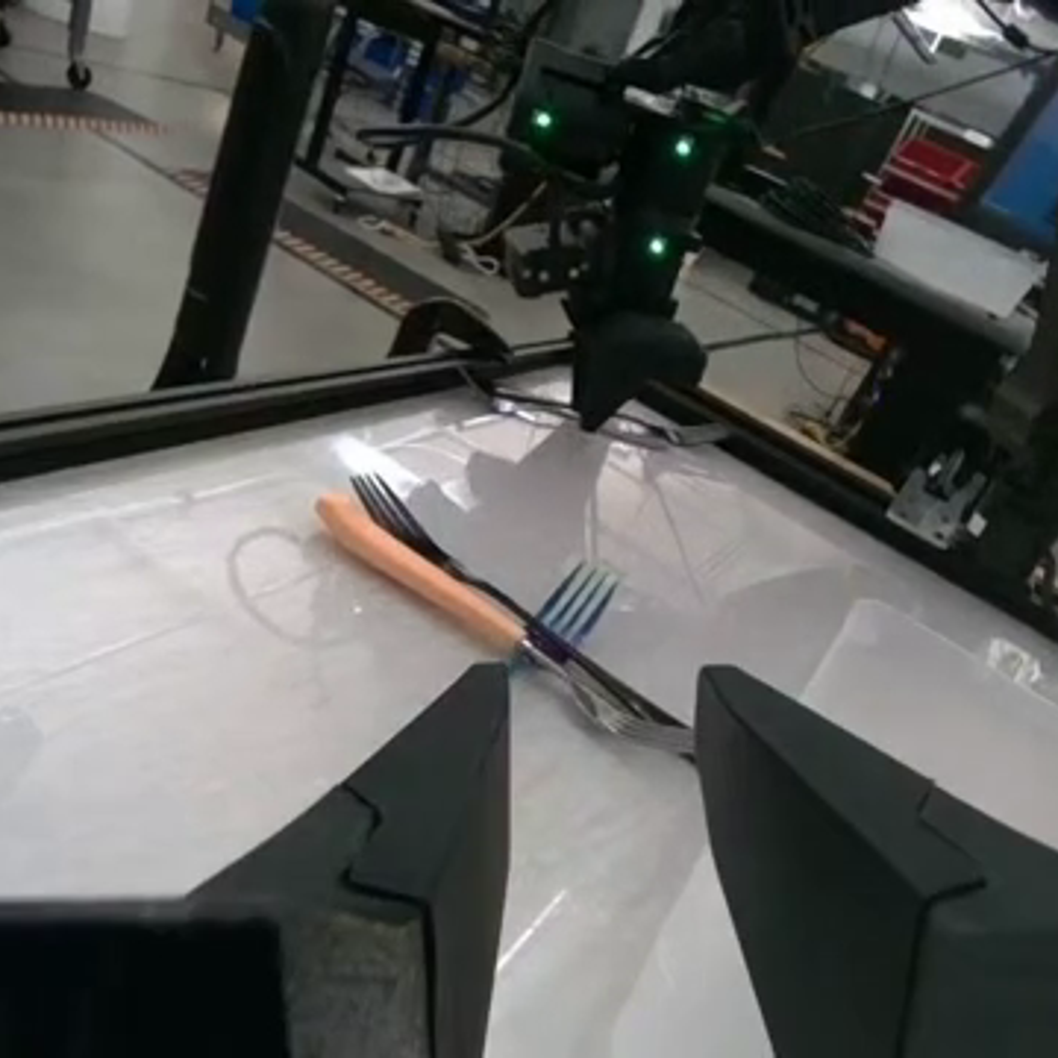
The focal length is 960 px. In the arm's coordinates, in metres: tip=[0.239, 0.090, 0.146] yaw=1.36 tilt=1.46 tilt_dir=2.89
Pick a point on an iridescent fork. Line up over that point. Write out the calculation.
Iridescent fork: pixel (577, 606)
Where the gripper would land: below the picture
Error right in the picture ≈ 0.071 m
Error up in the picture ≈ 0.286 m
Picture right, in the arm's axes = (cos(yaw), sin(yaw)) = (cos(1.36), sin(1.36)) = (0.209, 0.978)
Picture up, in the arm's axes = (-sin(yaw), cos(yaw)) = (-0.978, 0.209)
Move = error right × picture right + error up × picture up = 0.071 × (0.209, 0.978) + 0.286 × (-0.978, 0.209) = (-0.265, 0.129) m
New position = tip + move = (0.239, 0.090) + (-0.265, 0.129) = (-0.026, 0.219) m
Distance to move = √((-0.265)² + 0.129²) = 0.295 m
Lined up before moving (within 0.02 m)? 0.295 ≥ 0.02, so no
